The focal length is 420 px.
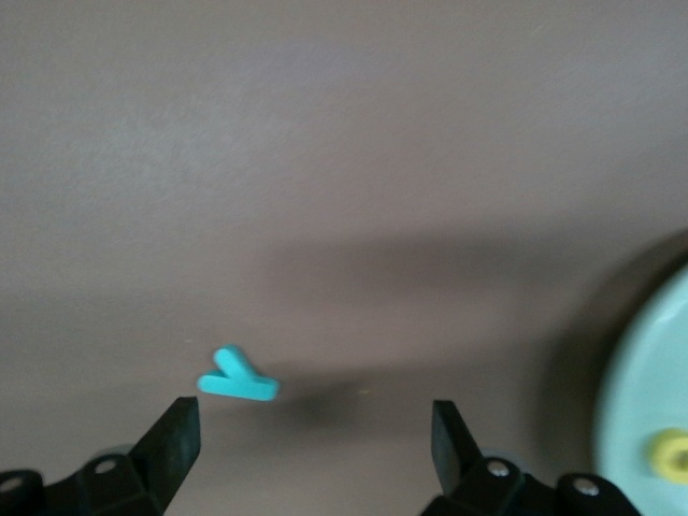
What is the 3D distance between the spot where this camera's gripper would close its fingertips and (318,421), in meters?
0.043

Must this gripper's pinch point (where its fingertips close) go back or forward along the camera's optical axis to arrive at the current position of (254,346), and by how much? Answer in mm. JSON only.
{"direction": "forward", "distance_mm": 33}

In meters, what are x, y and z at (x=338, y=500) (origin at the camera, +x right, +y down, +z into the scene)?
(-0.004, 0.121, 0.207)

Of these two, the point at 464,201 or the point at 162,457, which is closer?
the point at 162,457

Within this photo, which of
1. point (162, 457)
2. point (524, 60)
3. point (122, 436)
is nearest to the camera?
point (162, 457)

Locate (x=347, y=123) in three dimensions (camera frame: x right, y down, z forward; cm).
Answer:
(0.0, -6.0, 18.3)

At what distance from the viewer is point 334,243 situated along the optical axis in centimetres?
19.0

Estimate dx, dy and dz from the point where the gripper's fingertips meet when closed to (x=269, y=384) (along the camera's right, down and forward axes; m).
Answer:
(-0.025, -0.002, 0.029)

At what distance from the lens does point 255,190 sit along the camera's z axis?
0.615ft

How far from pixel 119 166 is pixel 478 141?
0.161m

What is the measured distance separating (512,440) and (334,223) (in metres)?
0.136

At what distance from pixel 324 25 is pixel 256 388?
16.5 centimetres

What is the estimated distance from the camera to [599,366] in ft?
0.643

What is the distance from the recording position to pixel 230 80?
18.1cm

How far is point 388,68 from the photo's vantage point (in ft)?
0.592

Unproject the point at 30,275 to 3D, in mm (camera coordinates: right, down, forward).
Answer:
(-148, 8, 193)

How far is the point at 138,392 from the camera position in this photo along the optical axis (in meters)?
0.200

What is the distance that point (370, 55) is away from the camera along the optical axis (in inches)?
7.08

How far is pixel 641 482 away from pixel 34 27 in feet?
1.129

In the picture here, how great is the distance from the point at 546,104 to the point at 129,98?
0.184 m

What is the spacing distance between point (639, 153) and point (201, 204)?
0.649ft

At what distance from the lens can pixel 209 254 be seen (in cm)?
19.1

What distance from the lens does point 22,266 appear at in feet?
0.630

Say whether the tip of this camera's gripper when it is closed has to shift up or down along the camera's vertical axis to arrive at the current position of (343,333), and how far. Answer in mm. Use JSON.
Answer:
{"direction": "up", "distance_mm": 25}

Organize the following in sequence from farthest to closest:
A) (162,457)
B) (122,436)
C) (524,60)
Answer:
(122,436) → (524,60) → (162,457)

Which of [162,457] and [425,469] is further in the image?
[425,469]
